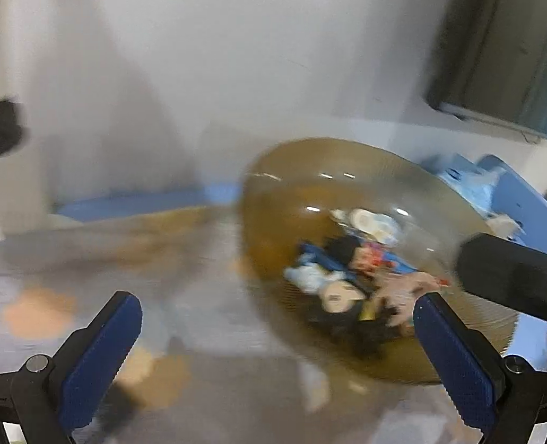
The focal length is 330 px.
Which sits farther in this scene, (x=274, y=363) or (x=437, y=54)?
(x=437, y=54)

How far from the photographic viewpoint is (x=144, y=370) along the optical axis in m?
0.176

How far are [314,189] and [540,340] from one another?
35.5 centimetres

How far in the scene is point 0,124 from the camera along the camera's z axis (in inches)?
4.90

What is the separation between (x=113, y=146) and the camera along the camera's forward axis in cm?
25.0

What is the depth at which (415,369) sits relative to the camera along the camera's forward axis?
0.220 m

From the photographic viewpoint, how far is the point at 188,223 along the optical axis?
258 millimetres

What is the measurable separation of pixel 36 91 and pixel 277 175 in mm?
213

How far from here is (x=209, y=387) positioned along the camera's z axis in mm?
183

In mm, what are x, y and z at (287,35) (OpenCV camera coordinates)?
(12, -158, 245)

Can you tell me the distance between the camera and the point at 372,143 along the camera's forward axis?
37.9 cm

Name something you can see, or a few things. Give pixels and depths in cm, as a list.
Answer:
- dark screen (528, 21): 20.9 cm
- plain white wall (199, 6): 20.0 cm

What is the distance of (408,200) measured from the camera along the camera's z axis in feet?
1.039

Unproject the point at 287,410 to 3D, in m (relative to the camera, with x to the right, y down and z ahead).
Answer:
(0.009, 0.123, 0.186)

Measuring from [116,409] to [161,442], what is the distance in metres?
0.032

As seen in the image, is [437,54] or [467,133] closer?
[437,54]

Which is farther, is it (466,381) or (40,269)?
(40,269)
